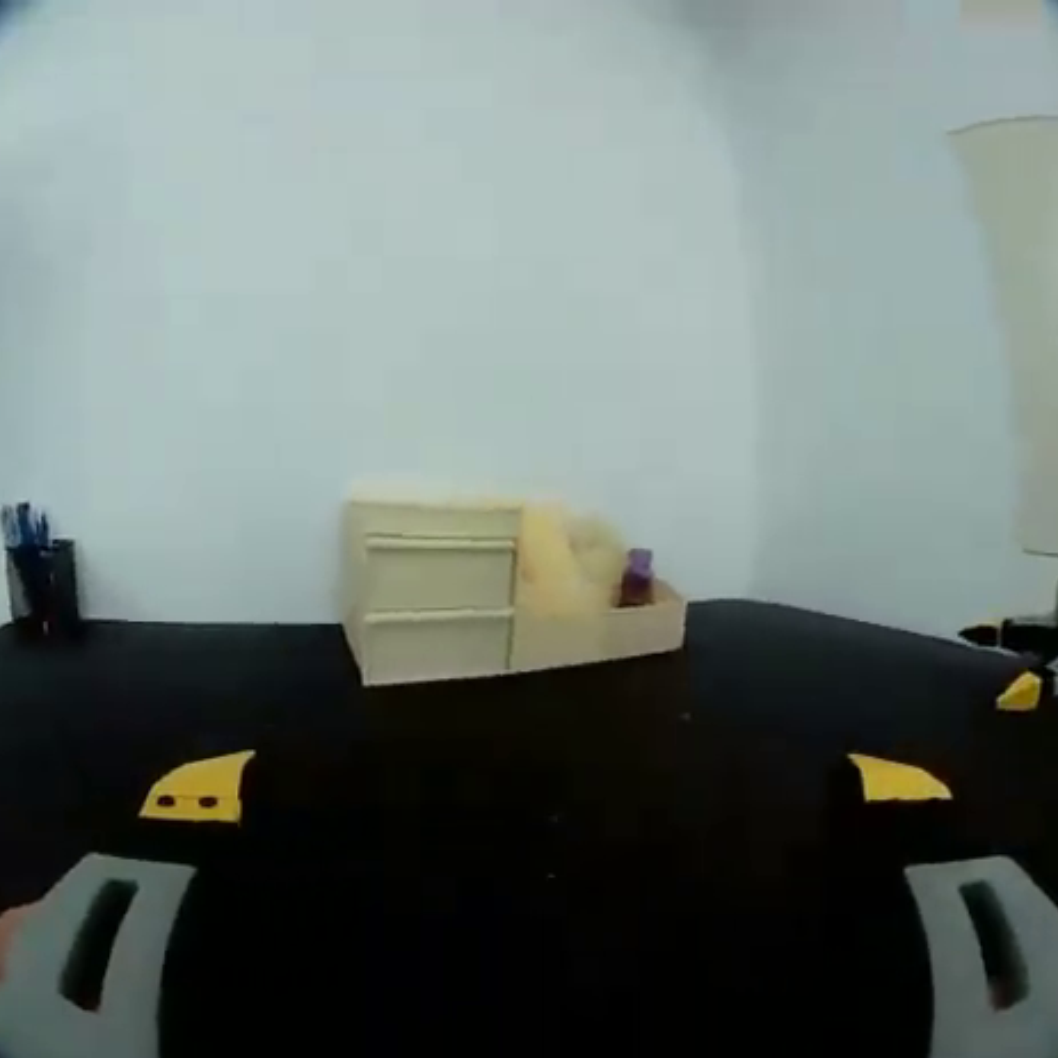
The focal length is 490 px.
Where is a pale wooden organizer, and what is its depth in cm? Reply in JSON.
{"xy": [430, 615], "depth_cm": 38.0}
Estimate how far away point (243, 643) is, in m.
0.420
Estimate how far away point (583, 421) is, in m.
0.673
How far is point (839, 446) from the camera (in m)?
0.708
